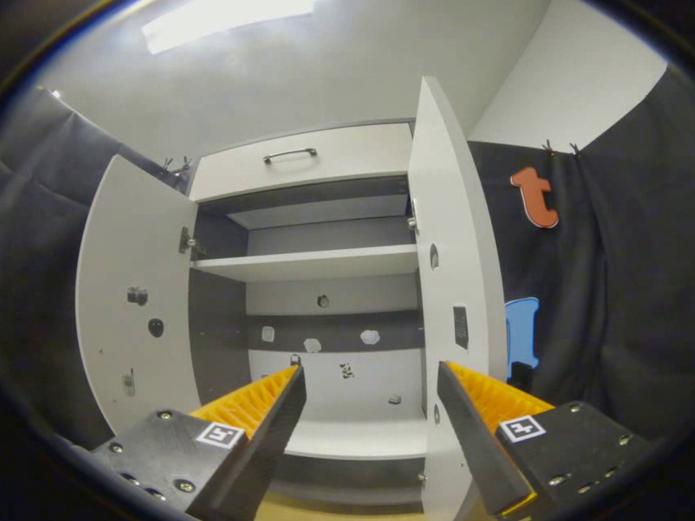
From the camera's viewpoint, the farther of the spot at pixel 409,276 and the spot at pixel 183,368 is the spot at pixel 409,276.
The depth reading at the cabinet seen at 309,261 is 0.49m.
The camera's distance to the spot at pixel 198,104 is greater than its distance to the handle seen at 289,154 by 0.82m.
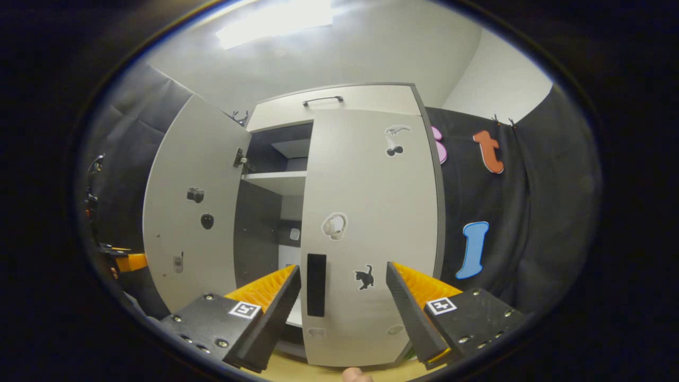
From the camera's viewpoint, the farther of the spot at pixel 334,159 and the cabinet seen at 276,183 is the cabinet seen at 276,183.
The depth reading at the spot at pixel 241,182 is 0.43m.
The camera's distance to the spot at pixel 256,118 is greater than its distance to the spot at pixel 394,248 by 0.16m.
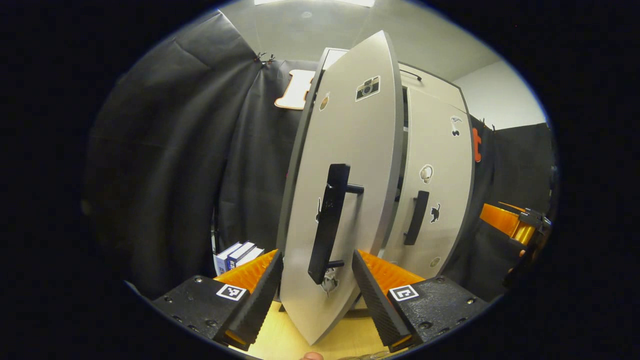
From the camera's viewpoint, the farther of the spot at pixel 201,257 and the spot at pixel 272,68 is the spot at pixel 272,68.
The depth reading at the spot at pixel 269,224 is 0.71m.
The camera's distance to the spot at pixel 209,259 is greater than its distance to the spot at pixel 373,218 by 0.39m.
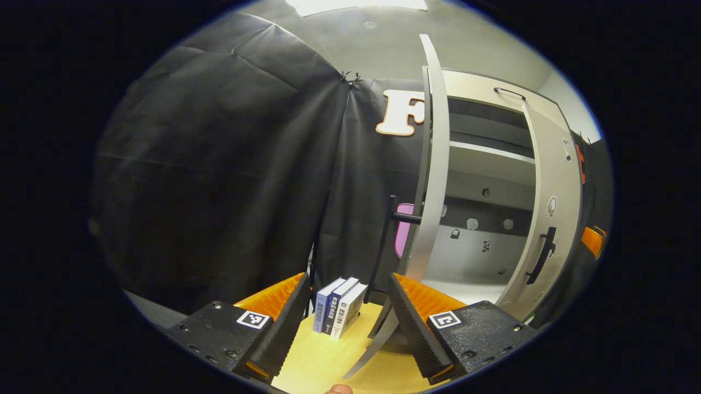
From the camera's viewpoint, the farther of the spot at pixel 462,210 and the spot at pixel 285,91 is the spot at pixel 462,210.
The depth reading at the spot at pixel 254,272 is 0.44m.
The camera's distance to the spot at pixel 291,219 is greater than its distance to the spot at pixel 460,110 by 0.20m.
